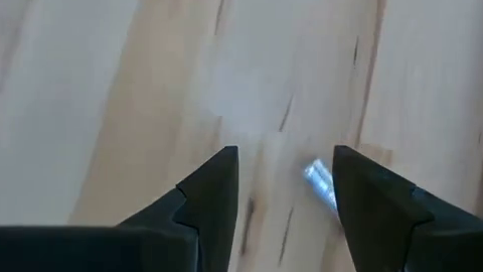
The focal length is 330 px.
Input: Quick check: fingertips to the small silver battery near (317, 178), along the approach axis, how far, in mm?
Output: 46
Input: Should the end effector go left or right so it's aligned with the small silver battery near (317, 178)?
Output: right
